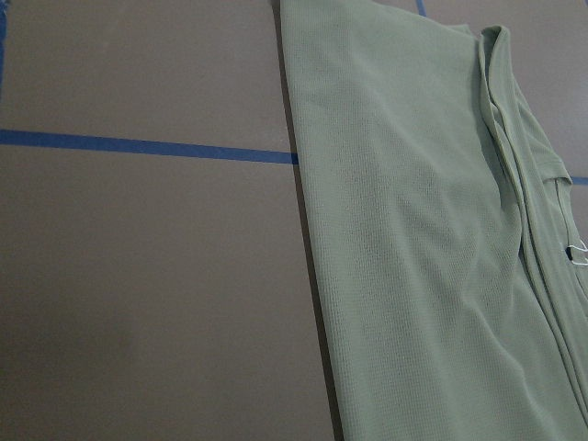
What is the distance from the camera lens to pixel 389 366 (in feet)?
1.011

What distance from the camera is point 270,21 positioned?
1.241 ft

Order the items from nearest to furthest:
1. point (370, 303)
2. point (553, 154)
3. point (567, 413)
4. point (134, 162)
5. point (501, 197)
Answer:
point (134, 162), point (370, 303), point (567, 413), point (501, 197), point (553, 154)

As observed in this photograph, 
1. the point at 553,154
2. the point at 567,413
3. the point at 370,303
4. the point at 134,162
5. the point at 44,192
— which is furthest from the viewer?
the point at 553,154

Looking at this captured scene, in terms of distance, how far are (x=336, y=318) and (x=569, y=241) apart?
0.303 metres

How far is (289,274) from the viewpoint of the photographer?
0.305 m

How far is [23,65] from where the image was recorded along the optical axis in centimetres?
27.5

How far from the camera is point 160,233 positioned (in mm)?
276

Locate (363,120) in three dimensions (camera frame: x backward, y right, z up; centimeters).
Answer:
(-38.0, 6.1, 9.1)

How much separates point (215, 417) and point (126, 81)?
0.232 m

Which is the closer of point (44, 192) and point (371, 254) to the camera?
point (44, 192)

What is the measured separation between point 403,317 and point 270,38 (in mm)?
259

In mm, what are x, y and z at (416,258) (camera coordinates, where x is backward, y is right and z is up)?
(-350, 100, -29)

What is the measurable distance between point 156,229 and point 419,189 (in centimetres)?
22.4

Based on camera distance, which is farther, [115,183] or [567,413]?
[567,413]

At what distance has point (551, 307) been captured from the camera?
0.407 m

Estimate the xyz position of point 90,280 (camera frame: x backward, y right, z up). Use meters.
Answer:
(-0.250, -0.120, -0.034)

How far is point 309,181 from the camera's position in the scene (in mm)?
335

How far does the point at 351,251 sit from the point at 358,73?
0.580 ft

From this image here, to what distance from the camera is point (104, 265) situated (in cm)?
25.6

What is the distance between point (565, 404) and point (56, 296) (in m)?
0.412

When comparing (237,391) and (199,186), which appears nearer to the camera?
(237,391)

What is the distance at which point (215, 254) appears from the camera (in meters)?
0.287
